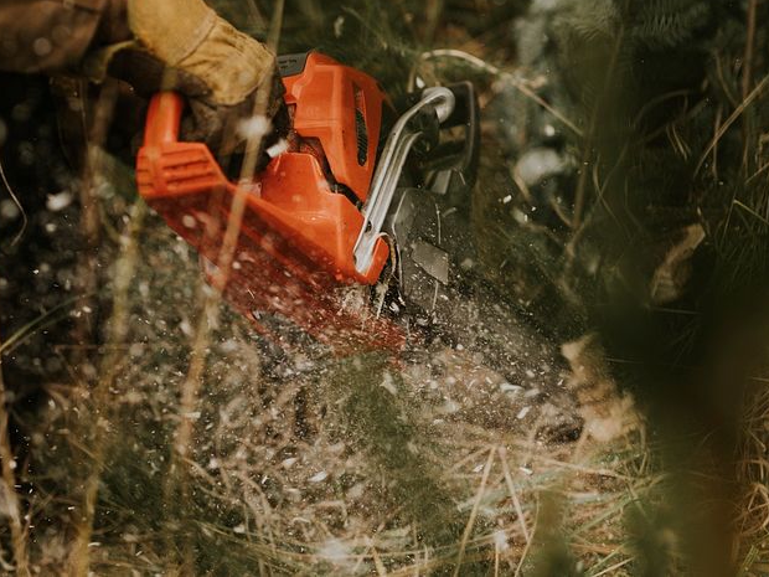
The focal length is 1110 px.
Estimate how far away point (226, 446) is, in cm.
101.5
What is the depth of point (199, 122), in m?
0.844
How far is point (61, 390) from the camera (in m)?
1.047
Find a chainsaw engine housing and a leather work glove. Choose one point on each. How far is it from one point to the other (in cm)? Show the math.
Chainsaw engine housing: pixel (325, 204), depth: about 88.8 cm
Leather work glove: pixel (186, 53), depth: about 82.4 cm
Gap in the image plane: about 15.0 cm
Depth gap = 88.8 - 82.4 = 6.4 cm
Distance = sqrt(gap in the image plane^2 + depth gap^2) = sqrt(15.0^2 + 6.4^2) = 16.3 cm
